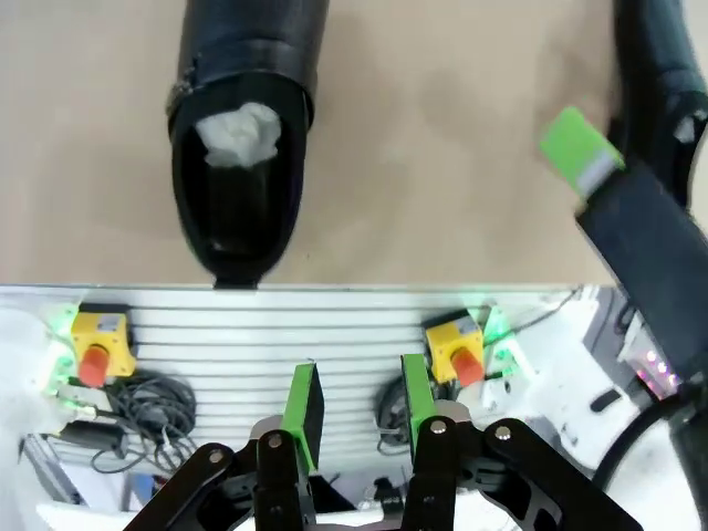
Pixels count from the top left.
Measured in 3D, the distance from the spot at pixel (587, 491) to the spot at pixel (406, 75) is 0.276m.
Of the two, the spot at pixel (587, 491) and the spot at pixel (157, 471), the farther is the spot at pixel (157, 471).
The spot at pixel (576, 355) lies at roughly 0.535m from the camera.
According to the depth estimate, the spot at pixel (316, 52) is 0.198m from the camera.
